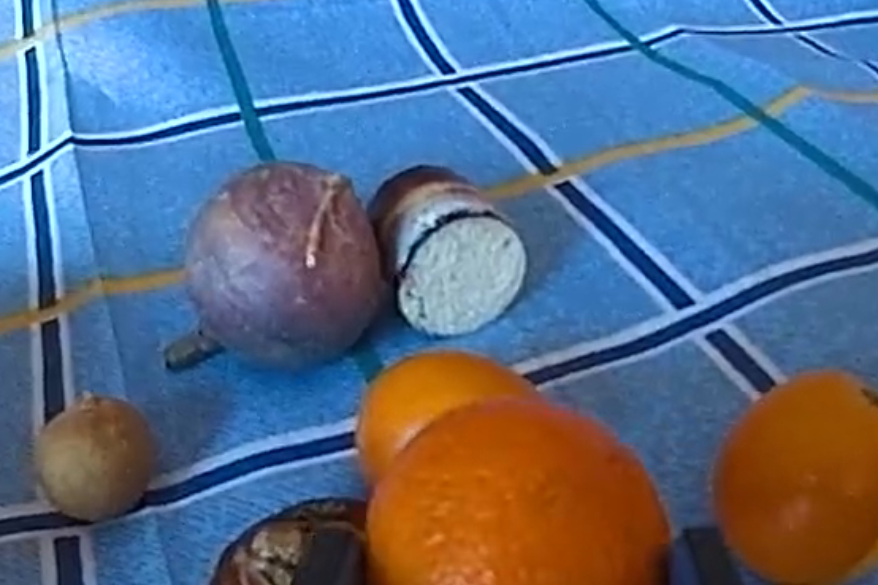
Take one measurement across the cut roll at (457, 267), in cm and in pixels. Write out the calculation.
Real size ~ 4.1 cm
Opposite edges: (429, 168), (475, 331)
Size in the image = sqrt((475 - 429)**2 + (331 - 168)**2) = 169 px
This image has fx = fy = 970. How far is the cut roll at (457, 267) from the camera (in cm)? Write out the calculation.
Depth = focal length * real size / size in the image = 970 * 4.1 / 169 = 23.5 cm
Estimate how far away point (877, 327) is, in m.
0.23
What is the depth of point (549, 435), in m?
0.12
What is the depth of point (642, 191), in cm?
28.2
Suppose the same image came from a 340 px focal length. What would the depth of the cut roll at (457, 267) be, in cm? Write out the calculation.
Depth = focal length * real size / size in the image = 340 * 4.1 / 169 = 8.2 cm
